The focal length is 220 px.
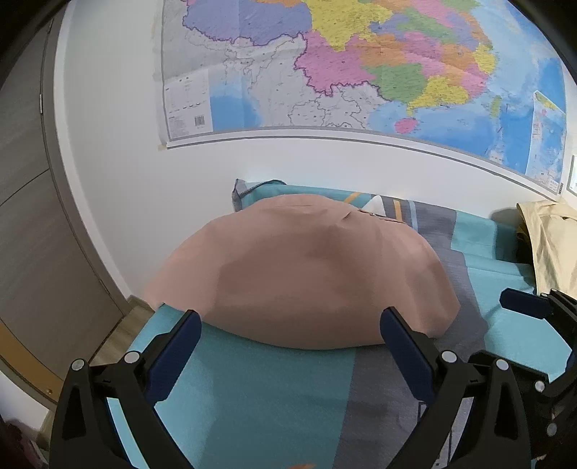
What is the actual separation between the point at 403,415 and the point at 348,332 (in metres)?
0.094

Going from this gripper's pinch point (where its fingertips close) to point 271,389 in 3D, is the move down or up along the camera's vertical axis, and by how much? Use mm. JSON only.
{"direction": "down", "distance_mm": 82}

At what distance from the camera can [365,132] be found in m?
0.317

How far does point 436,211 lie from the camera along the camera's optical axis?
1.092ft

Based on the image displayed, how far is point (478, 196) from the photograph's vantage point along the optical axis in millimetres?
298

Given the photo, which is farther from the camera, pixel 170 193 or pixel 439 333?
pixel 170 193

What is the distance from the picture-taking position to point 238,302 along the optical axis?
0.208 m

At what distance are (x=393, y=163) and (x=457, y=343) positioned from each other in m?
0.293

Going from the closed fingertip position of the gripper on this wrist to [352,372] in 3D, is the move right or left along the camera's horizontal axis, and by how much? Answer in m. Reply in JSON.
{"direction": "right", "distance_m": 0.055}

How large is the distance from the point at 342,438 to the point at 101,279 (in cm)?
128.7

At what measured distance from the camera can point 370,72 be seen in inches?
9.71

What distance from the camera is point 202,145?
1.318 ft

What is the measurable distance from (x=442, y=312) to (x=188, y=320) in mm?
272

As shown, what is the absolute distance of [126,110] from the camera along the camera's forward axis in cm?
34.9

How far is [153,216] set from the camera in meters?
0.590

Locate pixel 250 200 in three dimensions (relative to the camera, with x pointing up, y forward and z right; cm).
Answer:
(9.9, 43.3, -7.8)

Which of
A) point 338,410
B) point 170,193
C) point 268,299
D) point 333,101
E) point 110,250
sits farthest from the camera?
point 110,250

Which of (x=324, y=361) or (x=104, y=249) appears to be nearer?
(x=324, y=361)

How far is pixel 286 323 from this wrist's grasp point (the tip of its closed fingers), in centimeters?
6.6

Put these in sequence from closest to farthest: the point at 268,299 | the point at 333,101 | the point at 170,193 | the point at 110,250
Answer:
1. the point at 268,299
2. the point at 333,101
3. the point at 170,193
4. the point at 110,250

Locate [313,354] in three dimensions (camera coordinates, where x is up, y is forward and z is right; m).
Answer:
(-0.094, 0.188, 0.021)

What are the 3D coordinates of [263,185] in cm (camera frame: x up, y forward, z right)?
(12.4, 41.5, -5.0)

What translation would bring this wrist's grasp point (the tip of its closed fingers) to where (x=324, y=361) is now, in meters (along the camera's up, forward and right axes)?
(-0.064, 0.050, 0.031)

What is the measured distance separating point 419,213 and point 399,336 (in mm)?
333

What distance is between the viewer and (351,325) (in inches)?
7.23

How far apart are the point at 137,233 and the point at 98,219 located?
298 mm

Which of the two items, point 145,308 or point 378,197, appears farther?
point 145,308
